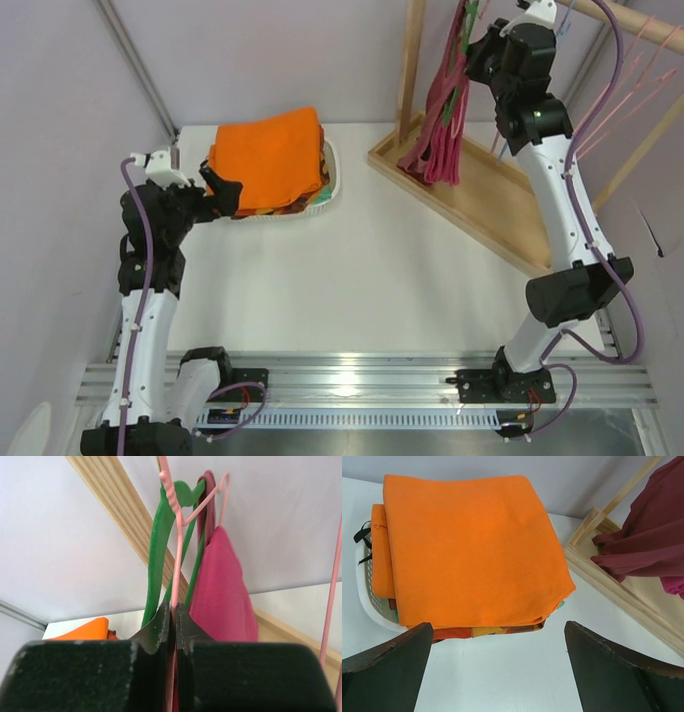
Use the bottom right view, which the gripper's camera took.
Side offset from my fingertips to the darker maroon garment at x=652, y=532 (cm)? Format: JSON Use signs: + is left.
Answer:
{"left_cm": -30.6}
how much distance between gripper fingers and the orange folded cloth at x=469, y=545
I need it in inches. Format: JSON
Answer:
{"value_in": 8.8}
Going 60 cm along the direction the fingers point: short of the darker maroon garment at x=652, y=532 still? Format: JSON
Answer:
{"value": false}
